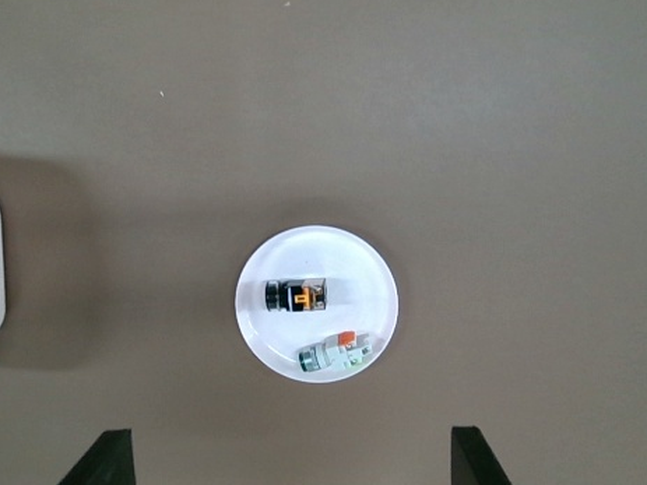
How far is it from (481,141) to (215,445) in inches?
19.05

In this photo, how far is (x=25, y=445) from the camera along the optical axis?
68.9cm

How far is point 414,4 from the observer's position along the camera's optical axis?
1.869 ft

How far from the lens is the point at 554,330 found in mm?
626

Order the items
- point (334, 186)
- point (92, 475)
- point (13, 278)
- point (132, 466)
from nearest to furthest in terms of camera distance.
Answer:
point (92, 475), point (132, 466), point (334, 186), point (13, 278)

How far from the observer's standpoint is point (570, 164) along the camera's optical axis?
0.591 meters

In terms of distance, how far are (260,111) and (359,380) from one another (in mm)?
335

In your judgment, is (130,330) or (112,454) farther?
(130,330)

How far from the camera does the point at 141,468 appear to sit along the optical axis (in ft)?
2.253

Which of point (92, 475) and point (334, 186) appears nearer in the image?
point (92, 475)

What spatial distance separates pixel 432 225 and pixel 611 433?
33.8 centimetres

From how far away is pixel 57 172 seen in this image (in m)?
0.622

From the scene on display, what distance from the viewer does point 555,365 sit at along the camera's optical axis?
63.3 cm

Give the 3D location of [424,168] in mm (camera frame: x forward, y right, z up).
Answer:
(600, 112, 82)

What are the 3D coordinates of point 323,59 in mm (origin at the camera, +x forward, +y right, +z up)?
(584, 0, 198)

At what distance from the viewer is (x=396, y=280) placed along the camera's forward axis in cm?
62.5

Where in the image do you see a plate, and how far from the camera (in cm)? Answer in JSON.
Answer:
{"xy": [338, 354], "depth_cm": 62.8}

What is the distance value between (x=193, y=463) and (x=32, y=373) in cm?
22.9
